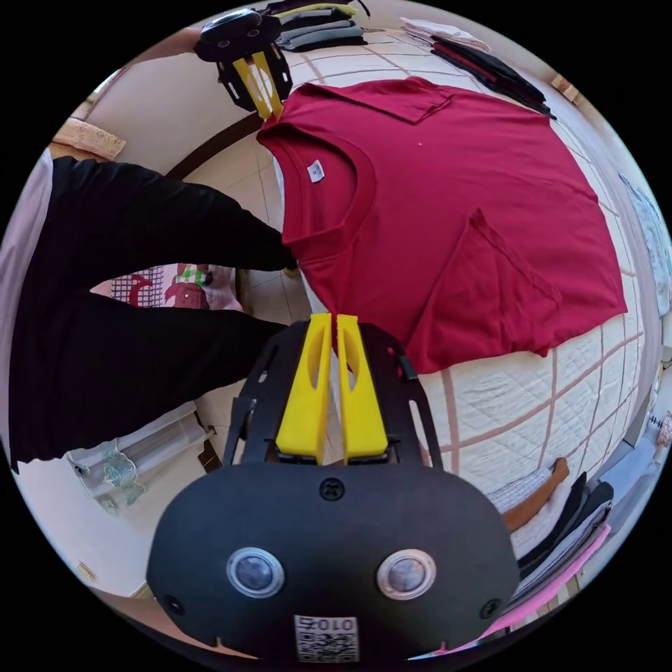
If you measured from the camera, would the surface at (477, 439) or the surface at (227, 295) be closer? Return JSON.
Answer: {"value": "surface at (477, 439)"}
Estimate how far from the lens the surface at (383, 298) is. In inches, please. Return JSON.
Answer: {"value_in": 7.3}
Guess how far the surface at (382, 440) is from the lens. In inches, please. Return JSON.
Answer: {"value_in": 2.5}
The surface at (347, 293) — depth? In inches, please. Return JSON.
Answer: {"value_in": 7.4}
